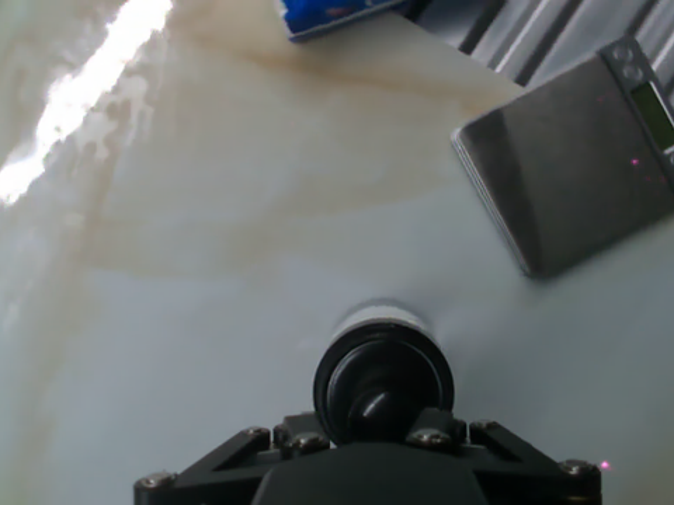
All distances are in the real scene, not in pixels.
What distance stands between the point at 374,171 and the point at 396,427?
0.201 m

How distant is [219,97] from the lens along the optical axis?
0.402 metres

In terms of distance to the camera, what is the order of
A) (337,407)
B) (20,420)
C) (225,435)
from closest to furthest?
(337,407) → (225,435) → (20,420)

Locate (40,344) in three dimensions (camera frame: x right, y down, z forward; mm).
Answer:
(-185, 57, 412)

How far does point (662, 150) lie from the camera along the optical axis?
1.224 feet

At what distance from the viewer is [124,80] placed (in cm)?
40.6

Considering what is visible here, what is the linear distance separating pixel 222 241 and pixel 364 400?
0.178 m

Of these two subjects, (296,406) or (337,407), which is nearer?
(337,407)

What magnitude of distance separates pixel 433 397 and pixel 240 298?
6.39 inches

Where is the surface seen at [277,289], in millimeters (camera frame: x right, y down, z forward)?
(-37, 23, 402)

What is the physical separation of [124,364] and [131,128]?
0.484 ft

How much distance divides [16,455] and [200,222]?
185 millimetres

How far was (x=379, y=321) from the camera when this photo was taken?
30.0 centimetres

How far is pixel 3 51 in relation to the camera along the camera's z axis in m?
0.411

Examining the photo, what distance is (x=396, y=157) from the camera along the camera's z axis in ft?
1.298

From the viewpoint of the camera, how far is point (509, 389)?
0.393 metres

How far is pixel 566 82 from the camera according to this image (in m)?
0.375

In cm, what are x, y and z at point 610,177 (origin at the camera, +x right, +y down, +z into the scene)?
(16.5, -4.5, 37.5)

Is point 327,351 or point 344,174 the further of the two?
point 344,174

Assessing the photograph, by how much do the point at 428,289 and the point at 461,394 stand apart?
0.069m

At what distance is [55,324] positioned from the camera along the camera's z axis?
41.1 centimetres

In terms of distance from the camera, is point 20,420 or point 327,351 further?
point 20,420

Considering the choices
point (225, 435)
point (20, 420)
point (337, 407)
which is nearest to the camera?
point (337, 407)
